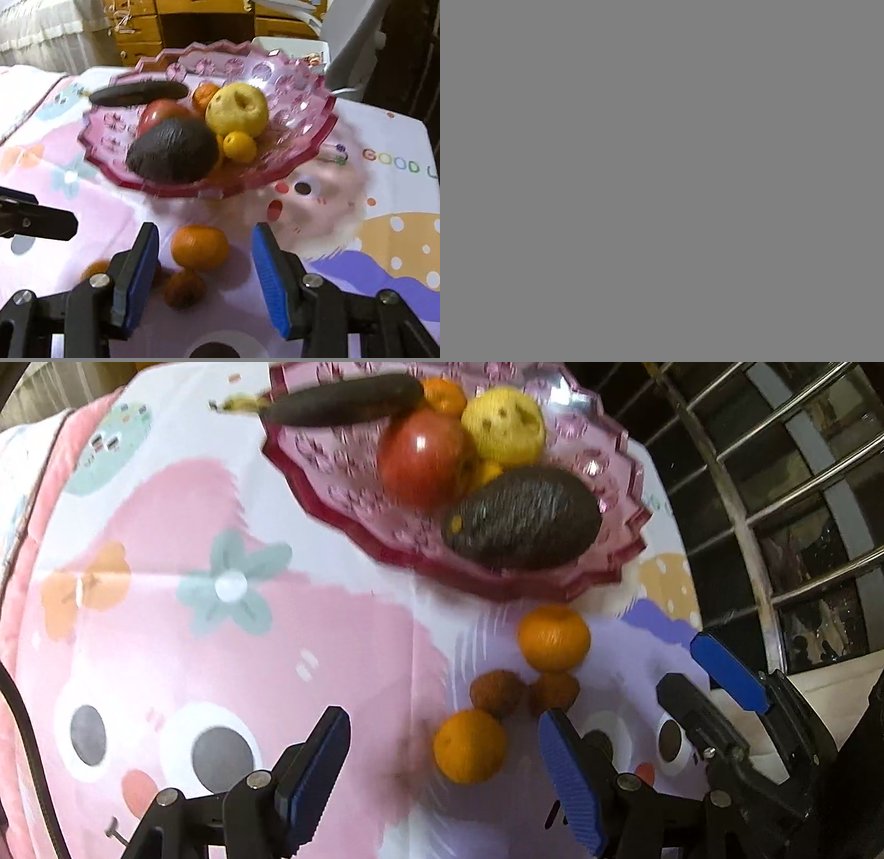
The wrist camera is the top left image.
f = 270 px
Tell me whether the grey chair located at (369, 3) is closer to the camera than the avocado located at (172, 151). No
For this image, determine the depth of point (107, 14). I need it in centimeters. 117.1 centimeters
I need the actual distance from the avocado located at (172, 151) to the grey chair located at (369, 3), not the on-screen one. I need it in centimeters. 40.0 centimeters
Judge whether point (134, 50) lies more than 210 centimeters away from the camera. No
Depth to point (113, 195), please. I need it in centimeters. 27.9 centimeters
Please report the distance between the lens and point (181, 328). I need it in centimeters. 18.7 centimeters
